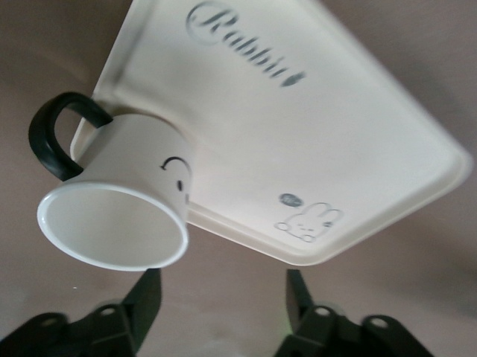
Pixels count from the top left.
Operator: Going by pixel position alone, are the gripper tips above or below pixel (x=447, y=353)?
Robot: The gripper tips appear above pixel (x=447, y=353) in the frame.
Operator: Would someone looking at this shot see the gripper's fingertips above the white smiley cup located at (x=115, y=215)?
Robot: No.
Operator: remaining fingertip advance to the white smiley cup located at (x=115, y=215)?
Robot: Something like 0.07 metres.
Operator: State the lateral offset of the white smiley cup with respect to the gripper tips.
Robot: From here, 0.09 metres to the left.
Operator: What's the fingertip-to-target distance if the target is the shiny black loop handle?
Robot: It measures 0.13 metres.
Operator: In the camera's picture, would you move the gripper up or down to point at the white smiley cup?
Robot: Camera frame says up.
